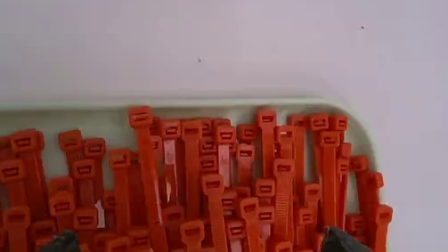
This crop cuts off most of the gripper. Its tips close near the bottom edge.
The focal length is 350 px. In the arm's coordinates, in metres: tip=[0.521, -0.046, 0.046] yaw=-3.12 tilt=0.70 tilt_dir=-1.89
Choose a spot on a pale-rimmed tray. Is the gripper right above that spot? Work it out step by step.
Pale-rimmed tray: pixel (41, 114)
Going straight down, the gripper lands at: (167, 229)
Error right in the picture ≈ -0.053 m
Error up in the picture ≈ 0.047 m
Picture right, in the arm's axes = (cos(yaw), sin(yaw)) = (cos(-3.12), sin(-3.12)) = (-1.000, -0.022)
Picture up, in the arm's axes = (-sin(yaw), cos(yaw)) = (0.022, -1.000)
Move = error right × picture right + error up × picture up = -0.053 × (-1.000, -0.022) + 0.047 × (0.022, -1.000) = (0.054, -0.046) m
Target = tip + move = (0.521, -0.046) + (0.054, -0.046) = (0.575, -0.092) m
Length of the move = √(0.054² + (-0.046)²) = 0.071 m
Lined up (within 0.02 m)? 0.071 ≥ 0.02, so no
